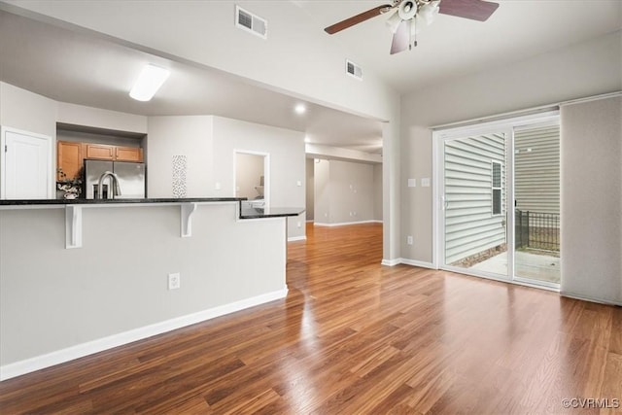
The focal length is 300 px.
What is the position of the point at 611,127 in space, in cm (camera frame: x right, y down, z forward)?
(295, -78, 294)

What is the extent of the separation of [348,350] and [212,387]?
922 millimetres

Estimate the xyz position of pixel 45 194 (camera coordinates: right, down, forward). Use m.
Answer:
(-4.11, -0.20, 4.63)

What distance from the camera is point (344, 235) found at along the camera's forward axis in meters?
8.05

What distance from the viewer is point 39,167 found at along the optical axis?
453cm

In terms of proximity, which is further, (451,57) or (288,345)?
(451,57)

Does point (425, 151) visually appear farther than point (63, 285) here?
Yes

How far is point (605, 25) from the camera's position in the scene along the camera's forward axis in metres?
2.94

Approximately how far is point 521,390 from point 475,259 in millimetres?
2888

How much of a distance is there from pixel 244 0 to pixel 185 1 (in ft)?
2.04

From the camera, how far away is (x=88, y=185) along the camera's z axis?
5.38m

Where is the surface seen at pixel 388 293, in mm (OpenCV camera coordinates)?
(864, 967, 3348)

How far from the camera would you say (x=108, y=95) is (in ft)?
14.8

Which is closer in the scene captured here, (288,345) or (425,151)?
(288,345)

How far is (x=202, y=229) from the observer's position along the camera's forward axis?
2.64 metres

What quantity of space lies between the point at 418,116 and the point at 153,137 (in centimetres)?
483

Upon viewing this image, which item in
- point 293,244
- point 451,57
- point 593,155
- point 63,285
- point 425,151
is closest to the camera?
point 63,285

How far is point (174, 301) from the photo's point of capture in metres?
2.49

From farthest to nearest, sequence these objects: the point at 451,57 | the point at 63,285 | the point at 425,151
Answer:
1. the point at 425,151
2. the point at 451,57
3. the point at 63,285

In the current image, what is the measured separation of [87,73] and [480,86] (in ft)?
16.3

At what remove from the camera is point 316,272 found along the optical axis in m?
4.28

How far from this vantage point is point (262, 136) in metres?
6.52

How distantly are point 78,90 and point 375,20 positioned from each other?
13.8 feet
